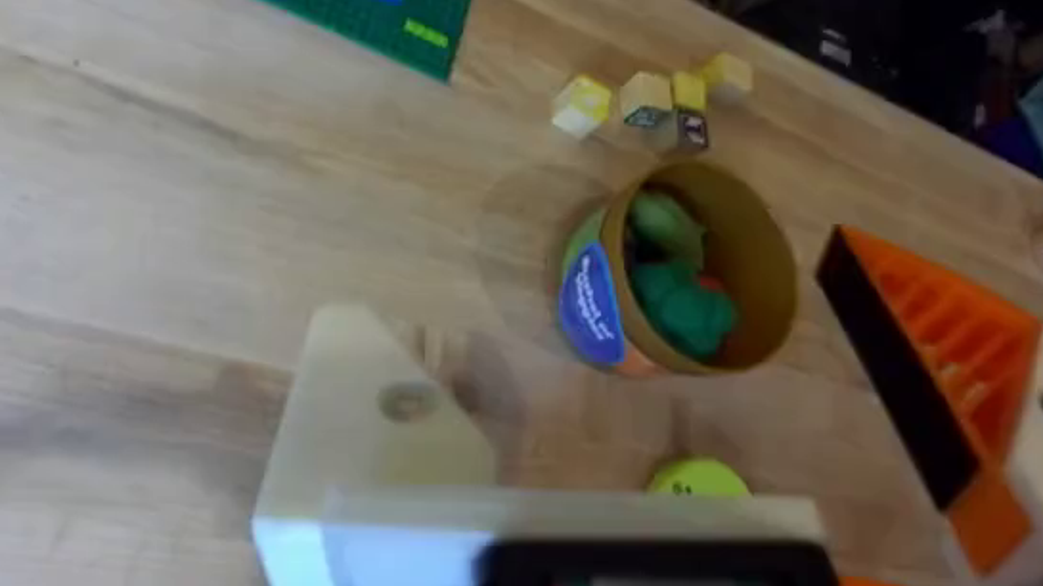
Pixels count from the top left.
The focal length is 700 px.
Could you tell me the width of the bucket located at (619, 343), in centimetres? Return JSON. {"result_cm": 15.3}
